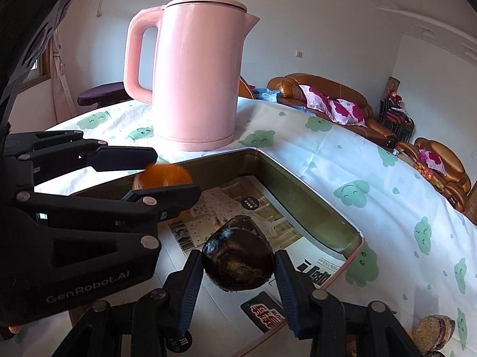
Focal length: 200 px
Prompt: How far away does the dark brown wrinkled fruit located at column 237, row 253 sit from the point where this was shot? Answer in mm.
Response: ~106 mm

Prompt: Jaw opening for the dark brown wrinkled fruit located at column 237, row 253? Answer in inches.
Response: ~1.6 in

